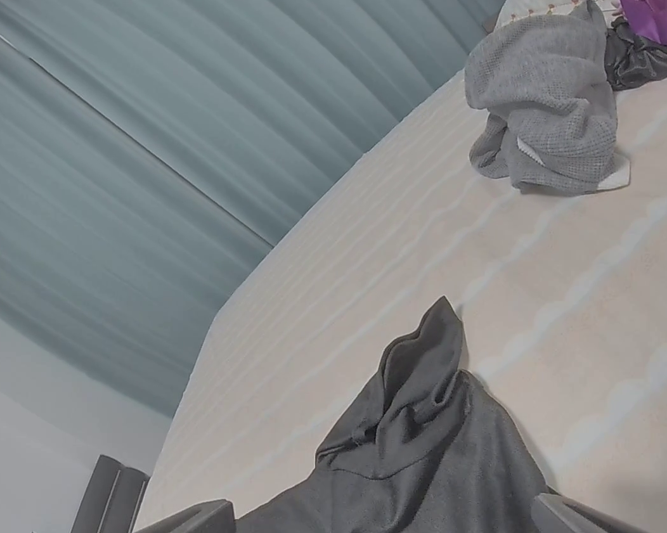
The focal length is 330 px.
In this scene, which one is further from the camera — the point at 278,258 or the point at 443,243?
the point at 278,258

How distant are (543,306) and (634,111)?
24.9 cm

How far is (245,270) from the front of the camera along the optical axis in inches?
64.67

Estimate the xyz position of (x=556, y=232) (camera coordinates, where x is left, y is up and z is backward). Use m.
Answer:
(-0.171, 0.034, -0.223)

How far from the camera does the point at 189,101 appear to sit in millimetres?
1288

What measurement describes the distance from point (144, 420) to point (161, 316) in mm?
918

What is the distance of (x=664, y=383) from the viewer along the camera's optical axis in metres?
0.102

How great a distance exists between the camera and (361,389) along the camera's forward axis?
258 millimetres

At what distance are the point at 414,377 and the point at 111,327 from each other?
2116 mm

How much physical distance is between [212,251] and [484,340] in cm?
155.0

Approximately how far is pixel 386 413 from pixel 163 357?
6.776 feet

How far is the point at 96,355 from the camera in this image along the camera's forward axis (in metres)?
1.884

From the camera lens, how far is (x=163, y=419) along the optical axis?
2131 mm

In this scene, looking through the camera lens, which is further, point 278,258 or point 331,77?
point 331,77

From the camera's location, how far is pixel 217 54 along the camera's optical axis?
1212mm

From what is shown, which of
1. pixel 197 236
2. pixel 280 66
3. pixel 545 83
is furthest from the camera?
pixel 197 236

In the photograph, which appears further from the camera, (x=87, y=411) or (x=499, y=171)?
(x=87, y=411)

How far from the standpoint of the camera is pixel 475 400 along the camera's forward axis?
174mm

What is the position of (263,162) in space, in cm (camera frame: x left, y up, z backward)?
(29.9, 44.5, -141.2)

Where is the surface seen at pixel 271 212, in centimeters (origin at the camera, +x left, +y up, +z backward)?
(27.9, 24.6, -151.3)

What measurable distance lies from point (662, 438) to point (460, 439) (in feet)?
0.369

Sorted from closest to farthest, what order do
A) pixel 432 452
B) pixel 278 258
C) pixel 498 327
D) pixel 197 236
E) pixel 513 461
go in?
pixel 513 461 < pixel 432 452 < pixel 498 327 < pixel 278 258 < pixel 197 236

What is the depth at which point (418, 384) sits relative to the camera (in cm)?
22.0
